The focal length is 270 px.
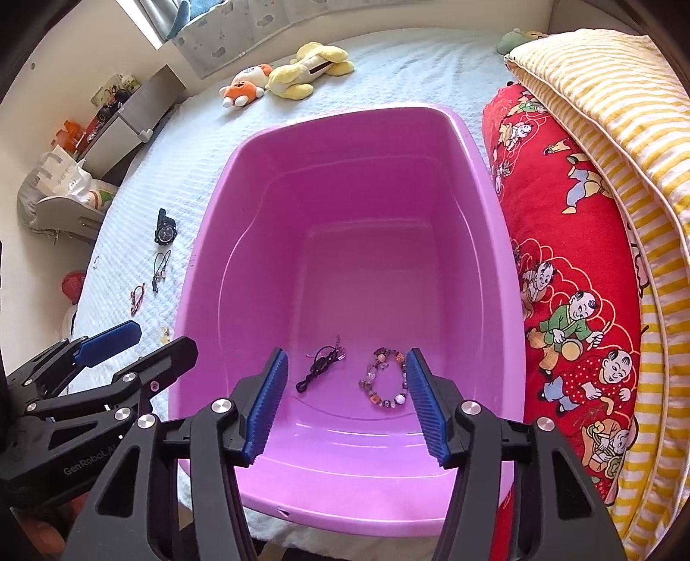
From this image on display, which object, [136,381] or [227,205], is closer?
[136,381]

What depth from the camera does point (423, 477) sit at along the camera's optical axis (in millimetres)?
169

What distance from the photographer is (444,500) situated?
0.125 m

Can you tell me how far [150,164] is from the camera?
28.51 inches

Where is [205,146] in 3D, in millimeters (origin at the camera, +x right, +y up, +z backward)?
(-420, 438, -614)

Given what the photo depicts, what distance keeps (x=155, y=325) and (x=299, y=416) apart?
0.372 meters

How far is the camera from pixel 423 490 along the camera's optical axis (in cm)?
14.6

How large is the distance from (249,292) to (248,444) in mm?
235

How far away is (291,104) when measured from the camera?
0.567 m

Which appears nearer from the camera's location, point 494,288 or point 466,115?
point 494,288

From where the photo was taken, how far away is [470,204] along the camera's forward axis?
19.0 centimetres

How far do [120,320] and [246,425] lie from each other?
70.0 cm

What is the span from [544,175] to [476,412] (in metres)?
0.212

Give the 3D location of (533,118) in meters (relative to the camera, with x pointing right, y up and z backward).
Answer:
(0.196, 0.185, -0.180)

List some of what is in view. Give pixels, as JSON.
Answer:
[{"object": "window", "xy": [151, 21]}, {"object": "pink tub", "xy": [345, 452]}, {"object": "beaded bracelet", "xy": [385, 381]}, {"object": "black cord", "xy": [321, 367]}]

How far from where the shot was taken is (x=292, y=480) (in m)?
0.165

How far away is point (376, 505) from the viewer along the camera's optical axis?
13.1 cm

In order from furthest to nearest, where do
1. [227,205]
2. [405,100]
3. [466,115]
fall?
[405,100], [466,115], [227,205]
